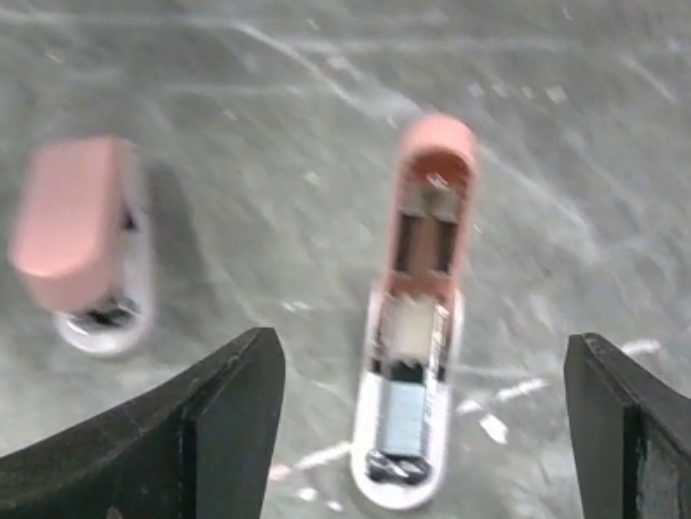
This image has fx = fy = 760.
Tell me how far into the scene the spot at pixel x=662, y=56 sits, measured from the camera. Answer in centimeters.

That's 28.5 cm.

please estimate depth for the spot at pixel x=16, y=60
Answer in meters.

The spot at pixel x=16, y=60 sits about 0.287 m away.

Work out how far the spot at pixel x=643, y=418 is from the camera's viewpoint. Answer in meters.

Looks like 0.090 m.

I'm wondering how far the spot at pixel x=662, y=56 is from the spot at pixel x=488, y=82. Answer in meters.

About 0.073 m apart.

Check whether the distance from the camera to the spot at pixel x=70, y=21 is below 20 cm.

Nope

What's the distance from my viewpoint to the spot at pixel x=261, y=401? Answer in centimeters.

Approximately 13.9 cm.

